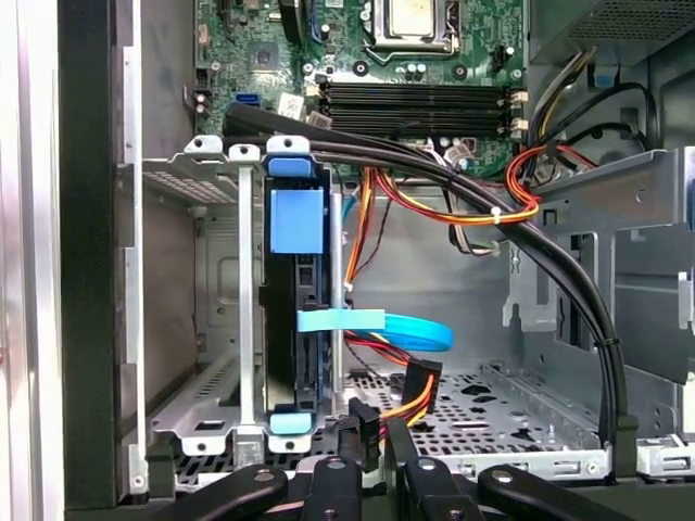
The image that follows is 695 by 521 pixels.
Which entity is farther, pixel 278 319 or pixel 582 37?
pixel 582 37

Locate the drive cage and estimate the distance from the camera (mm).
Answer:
[197,327], 323 mm

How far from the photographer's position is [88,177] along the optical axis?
0.154 m

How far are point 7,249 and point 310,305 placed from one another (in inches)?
11.10

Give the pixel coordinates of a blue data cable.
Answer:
(375,323)

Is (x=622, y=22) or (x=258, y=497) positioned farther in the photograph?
(x=622, y=22)

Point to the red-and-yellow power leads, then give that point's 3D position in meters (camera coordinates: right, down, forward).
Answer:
(418, 396), at (0.030, 0.056, 0.184)

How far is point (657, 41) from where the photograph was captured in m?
0.303

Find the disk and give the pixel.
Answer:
(294, 327)

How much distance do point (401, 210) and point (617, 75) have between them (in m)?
0.205

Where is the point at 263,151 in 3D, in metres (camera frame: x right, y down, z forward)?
(-0.049, -0.067, 0.250)

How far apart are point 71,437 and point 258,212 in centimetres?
11.0

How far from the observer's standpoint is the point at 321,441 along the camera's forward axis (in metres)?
0.184

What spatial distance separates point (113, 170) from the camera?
157 millimetres

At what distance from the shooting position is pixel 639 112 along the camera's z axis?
34.0cm

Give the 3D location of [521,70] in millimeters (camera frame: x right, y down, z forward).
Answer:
(133, -150, 326)

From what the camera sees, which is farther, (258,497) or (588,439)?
(588,439)

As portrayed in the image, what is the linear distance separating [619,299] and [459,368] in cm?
14.4

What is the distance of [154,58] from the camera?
230 mm

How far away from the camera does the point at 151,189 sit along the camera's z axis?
0.765 ft

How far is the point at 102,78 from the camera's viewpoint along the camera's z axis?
0.154 metres
